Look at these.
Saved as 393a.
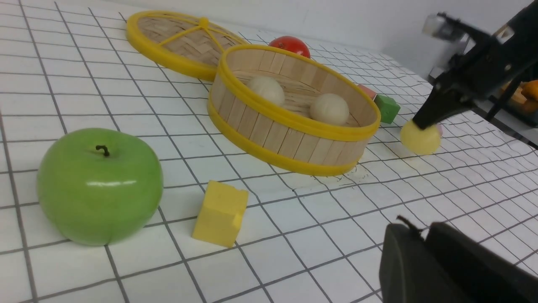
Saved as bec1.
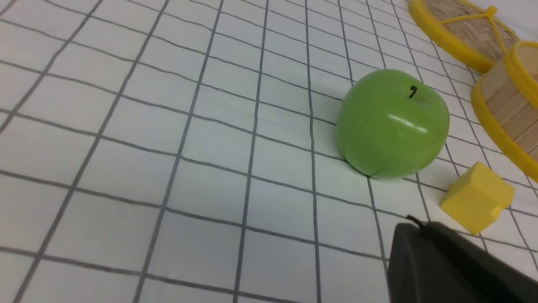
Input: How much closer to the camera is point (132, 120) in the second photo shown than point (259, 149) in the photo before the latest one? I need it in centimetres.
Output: 17.5 cm
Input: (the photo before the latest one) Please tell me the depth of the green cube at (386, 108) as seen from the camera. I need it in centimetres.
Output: 63.7 cm
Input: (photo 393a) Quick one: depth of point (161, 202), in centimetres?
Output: 32.3 cm
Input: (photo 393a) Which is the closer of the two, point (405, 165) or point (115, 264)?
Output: point (115, 264)
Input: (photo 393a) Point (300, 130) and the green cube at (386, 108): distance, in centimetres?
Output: 29.4 cm
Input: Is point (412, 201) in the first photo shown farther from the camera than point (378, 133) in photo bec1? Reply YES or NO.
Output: YES
